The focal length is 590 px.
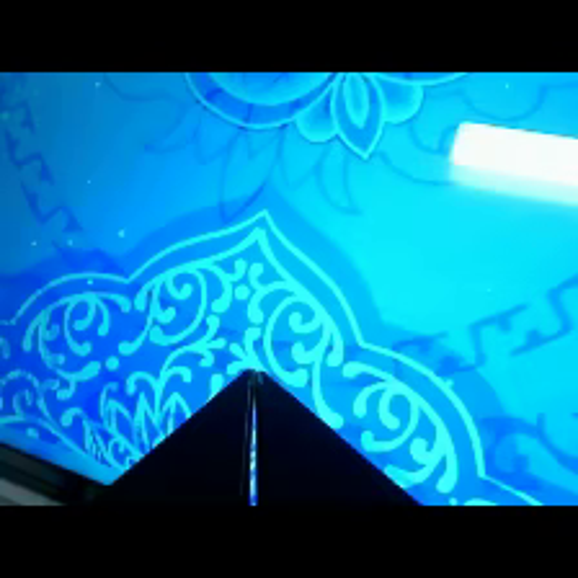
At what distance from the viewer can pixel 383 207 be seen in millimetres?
478

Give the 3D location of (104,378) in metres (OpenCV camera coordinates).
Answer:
(-0.137, 0.054, 0.553)

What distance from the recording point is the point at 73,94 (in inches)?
22.93

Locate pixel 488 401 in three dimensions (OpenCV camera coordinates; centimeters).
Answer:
(17.8, 6.0, 44.3)

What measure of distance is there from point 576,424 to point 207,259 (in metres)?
0.316

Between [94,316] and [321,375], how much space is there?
0.226 metres

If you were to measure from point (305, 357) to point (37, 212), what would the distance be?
312mm

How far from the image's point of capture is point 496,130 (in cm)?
45.5

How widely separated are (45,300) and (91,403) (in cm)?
11.5

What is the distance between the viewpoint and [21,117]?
0.607 meters

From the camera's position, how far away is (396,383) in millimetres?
466

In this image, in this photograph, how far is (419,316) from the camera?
0.464 metres

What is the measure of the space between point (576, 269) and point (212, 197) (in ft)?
0.970

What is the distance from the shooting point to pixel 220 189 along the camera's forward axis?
0.524 meters

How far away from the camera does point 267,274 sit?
0.507m

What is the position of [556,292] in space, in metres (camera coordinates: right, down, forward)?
(0.223, -0.021, 0.435)

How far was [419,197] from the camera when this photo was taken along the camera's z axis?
1.541ft

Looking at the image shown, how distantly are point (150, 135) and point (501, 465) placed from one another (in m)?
0.410
